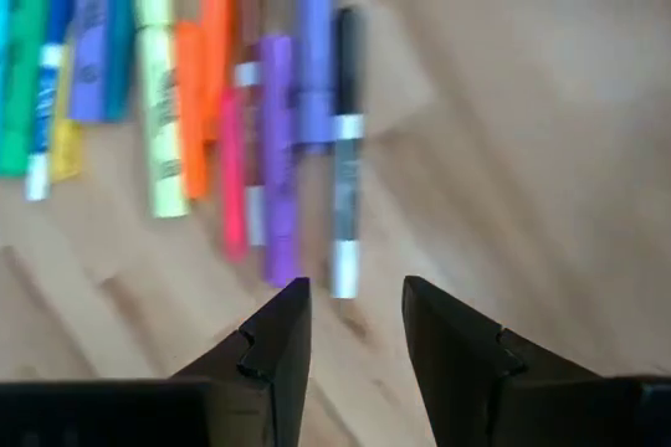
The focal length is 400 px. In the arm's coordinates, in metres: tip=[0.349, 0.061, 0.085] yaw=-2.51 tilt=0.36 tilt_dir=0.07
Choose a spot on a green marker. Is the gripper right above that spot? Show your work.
Green marker: pixel (21, 142)
Going straight down, the gripper lands at: (404, 230)
Offset right in the image ≈ -0.213 m
Offset up in the image ≈ 0.044 m
Image right, in the arm's axes = (cos(yaw), sin(yaw)) = (cos(-2.51), sin(-2.51)) = (-0.807, -0.590)
Image up, in the arm's axes = (-sin(yaw), cos(yaw)) = (0.590, -0.807)
Move = offset right · image right + offset up · image up = -0.213 · (-0.807, -0.590) + 0.044 · (0.590, -0.807) = (0.198, 0.090) m
Target = tip + move = (0.349, 0.061) + (0.198, 0.090) = (0.547, 0.151) m
Length of the move = √(0.198² + 0.090²) = 0.217 m
Lined up (within 0.02 m)? 0.217 ≥ 0.02, so no
